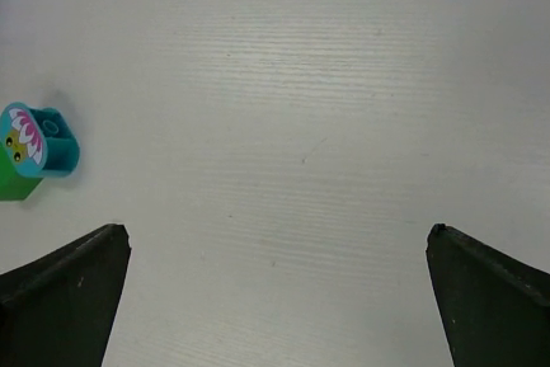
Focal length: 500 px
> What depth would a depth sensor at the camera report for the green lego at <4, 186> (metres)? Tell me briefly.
Depth: 0.382 m.
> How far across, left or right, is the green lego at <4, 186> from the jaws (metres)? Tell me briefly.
From here, 0.209 m left.
